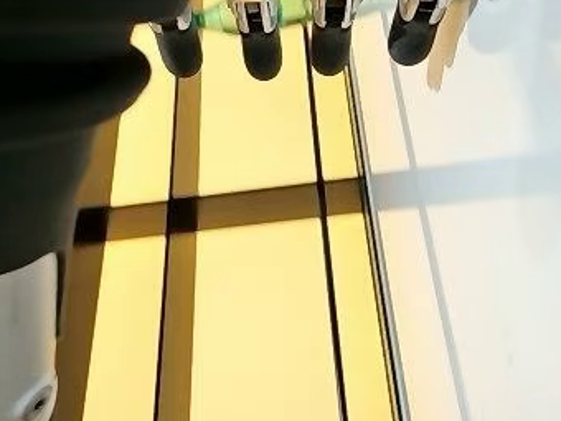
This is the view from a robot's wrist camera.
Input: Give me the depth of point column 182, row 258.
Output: ~27.9 in.
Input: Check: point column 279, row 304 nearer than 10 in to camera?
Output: Nope.
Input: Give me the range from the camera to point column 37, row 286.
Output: ~2.5 in.
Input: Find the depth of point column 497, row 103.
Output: ~5.1 in.
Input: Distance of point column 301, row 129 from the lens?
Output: ~29.3 in.
